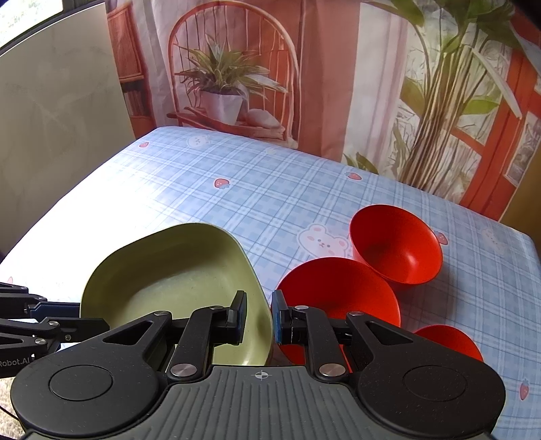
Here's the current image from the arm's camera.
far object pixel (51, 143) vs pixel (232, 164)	Pixel (51, 143)
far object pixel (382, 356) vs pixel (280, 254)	Pixel (280, 254)
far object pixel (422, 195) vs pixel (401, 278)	Pixel (422, 195)
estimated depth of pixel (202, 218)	36.2 centimetres
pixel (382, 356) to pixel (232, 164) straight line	43.5 centimetres
